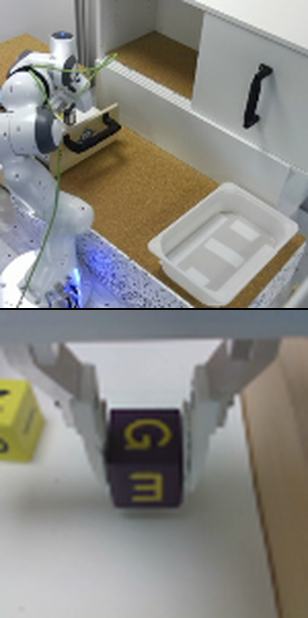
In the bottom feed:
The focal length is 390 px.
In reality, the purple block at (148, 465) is four centimetres wide.
